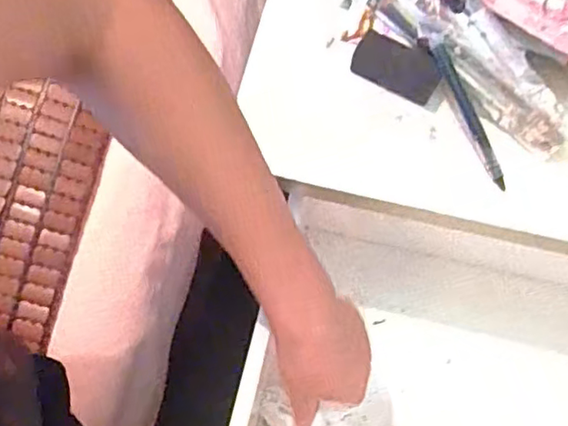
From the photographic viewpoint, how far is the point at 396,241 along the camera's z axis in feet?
2.059

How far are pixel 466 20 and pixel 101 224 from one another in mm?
340

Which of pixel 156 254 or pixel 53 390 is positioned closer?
pixel 53 390

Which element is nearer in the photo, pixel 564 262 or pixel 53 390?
pixel 53 390

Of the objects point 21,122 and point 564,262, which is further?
point 564,262

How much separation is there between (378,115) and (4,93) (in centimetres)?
33.1

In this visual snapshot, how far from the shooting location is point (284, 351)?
395 millimetres

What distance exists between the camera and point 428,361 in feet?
1.932

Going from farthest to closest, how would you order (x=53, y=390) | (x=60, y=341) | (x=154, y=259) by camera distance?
(x=154, y=259) → (x=60, y=341) → (x=53, y=390)

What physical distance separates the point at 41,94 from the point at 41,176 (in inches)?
2.90

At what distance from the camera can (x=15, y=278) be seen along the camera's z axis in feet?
1.728

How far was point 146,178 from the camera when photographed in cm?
56.5

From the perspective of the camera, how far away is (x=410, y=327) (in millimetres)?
598

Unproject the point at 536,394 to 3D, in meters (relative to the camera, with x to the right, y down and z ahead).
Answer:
(0.239, 0.173, 0.582)

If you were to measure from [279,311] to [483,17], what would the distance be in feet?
0.844

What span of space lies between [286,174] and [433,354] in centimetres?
25.5

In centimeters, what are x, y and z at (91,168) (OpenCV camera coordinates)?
(-17.1, -3.9, 54.3)

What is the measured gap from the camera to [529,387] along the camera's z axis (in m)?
0.585

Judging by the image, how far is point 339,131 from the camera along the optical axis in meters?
0.470

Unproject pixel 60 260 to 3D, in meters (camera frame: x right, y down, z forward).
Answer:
(-0.197, 0.042, 0.533)

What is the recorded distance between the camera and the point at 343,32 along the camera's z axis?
0.500m

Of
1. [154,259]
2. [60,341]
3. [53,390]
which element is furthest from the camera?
[154,259]

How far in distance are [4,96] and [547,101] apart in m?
0.448
